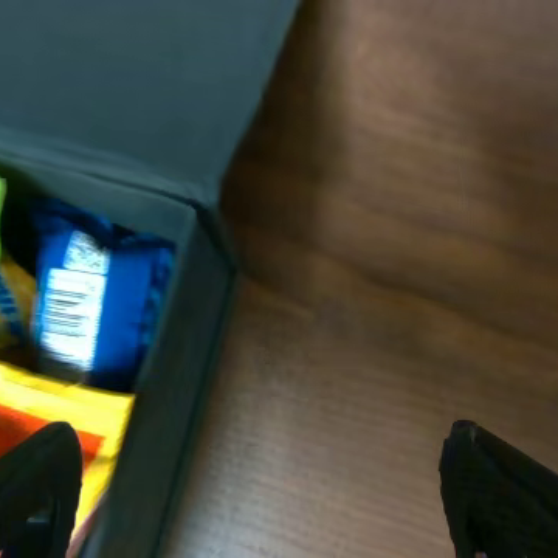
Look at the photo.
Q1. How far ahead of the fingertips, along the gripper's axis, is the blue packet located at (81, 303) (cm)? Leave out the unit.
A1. 5.3

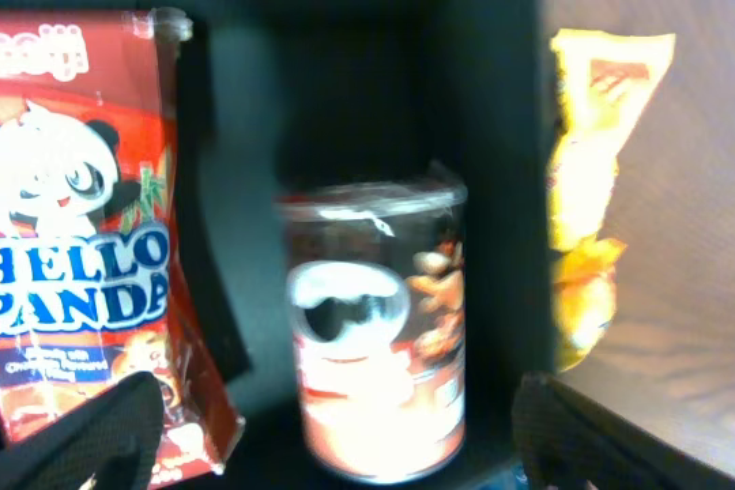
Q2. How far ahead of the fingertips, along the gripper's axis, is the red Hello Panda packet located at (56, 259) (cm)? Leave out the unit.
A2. 3.3

